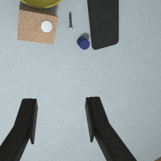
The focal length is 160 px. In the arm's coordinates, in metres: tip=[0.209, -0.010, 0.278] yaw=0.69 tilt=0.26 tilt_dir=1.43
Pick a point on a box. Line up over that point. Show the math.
Box: at (33, 24)
Going straight down, the gripper lands at: (36, 26)
Offset right in the image ≈ -0.004 m
Offset up in the image ≈ 0.005 m
Image right, in the arm's axes = (cos(yaw), sin(yaw)) = (cos(0.69), sin(0.69)) = (0.771, 0.637)
Image up, in the arm's axes = (-sin(yaw), cos(yaw)) = (-0.637, 0.771)
Move = offset right × image right + offset up × image up = -0.004 × (0.771, 0.637) + 0.005 × (-0.637, 0.771) = (-0.006, 0.001) m
New position = tip + move = (0.209, -0.010) + (-0.006, 0.001) = (0.203, -0.009) m
Length of the move = √((-0.006)² + 0.001²) = 0.006 m
Lined up before moving (within 0.02 m)? 0.006 < 0.02, so yes
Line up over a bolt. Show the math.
Bolt: at (70, 22)
Going straight down, the gripper lands at: (36, 26)
Offset right in the image ≈ 0.084 m
Offset up in the image ≈ -0.008 m (as if seen from straight overhead; perspective puts the point's pixel above the landing spot)
Image right, in the arm's axes = (cos(yaw), sin(yaw)) = (cos(0.69), sin(0.69)) = (0.771, 0.637)
Image up, in the arm's axes = (-sin(yaw), cos(yaw)) = (-0.637, 0.771)
Move = offset right × image right + offset up × image up = 0.084 × (0.771, 0.637) + (-0.008) × (-0.637, 0.771) = (0.070, 0.047) m
New position = tip + move = (0.209, -0.010) + (0.070, 0.047) = (0.279, 0.037) m
Length of the move = √(0.070² + 0.047²) = 0.084 m
Lined up before moving (within 0.02 m)? 0.084 ≥ 0.02, so no
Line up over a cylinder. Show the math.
Cylinder: at (83, 43)
Going straight down, the gripper lands at: (36, 26)
Offset right in the image ≈ 0.110 m
Offset up in the image ≈ -0.055 m
Image right, in the arm's axes = (cos(yaw), sin(yaw)) = (cos(0.69), sin(0.69)) = (0.771, 0.637)
Image up, in the arm's axes = (-sin(yaw), cos(yaw)) = (-0.637, 0.771)
Move = offset right × image right + offset up × image up = 0.110 × (0.771, 0.637) + (-0.055) × (-0.637, 0.771) = (0.120, 0.028) m
New position = tip + move = (0.209, -0.010) + (0.120, 0.028) = (0.329, 0.018) m
Length of the move = √(0.120² + 0.028²) = 0.123 m
Lined up before moving (within 0.02 m)? 0.123 ≥ 0.02, so no
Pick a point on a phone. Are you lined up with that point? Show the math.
Phone: at (103, 23)
Going straight down, the gripper lands at: (36, 26)
Offset right in the image ≈ 0.169 m
Offset up in the image ≈ -0.015 m
Image right, in the arm's axes = (cos(yaw), sin(yaw)) = (cos(0.69), sin(0.69)) = (0.771, 0.637)
Image up, in the arm's axes = (-sin(yaw), cos(yaw)) = (-0.637, 0.771)
Move = offset right × image right + offset up × image up = 0.169 × (0.771, 0.637) + (-0.015) × (-0.637, 0.771) = (0.140, 0.096) m
New position = tip + move = (0.209, -0.010) + (0.140, 0.096) = (0.349, 0.086) m
Length of the move = √(0.140² + 0.096²) = 0.170 m
Lined up (within 0.02 m)? 0.170 ≥ 0.02, so no
